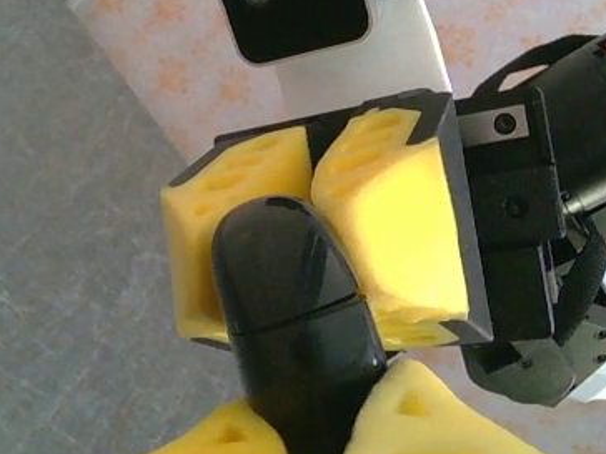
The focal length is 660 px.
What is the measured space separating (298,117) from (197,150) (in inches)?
28.02

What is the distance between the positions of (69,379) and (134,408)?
6.2 centimetres

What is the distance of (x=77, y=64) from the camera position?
0.784 m

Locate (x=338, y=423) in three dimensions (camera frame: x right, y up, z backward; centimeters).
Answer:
(0.5, -2.5, -8.5)

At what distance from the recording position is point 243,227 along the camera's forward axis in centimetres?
9.5

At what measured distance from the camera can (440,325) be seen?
12.5 centimetres

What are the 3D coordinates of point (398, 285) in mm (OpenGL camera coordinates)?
(16, -10, -110)

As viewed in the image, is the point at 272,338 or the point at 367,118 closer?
the point at 272,338

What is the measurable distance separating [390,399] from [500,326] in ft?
0.325

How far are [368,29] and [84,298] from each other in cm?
47.9

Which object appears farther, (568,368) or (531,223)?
(568,368)

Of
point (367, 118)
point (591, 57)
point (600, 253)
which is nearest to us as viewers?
point (367, 118)

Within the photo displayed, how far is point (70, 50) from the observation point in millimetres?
788

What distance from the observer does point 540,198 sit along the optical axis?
16.9 centimetres

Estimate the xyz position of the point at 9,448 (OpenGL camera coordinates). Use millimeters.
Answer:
(-204, -153, -466)

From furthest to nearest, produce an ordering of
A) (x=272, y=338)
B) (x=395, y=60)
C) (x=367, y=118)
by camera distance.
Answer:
(x=395, y=60), (x=367, y=118), (x=272, y=338)

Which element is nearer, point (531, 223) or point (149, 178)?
point (531, 223)

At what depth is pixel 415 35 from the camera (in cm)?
18.4

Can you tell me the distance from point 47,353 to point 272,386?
0.494m

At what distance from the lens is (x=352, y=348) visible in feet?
0.285

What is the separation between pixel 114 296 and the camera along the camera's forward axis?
2.026 feet

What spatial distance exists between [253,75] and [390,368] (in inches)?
30.32

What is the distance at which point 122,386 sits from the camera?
22.35 inches
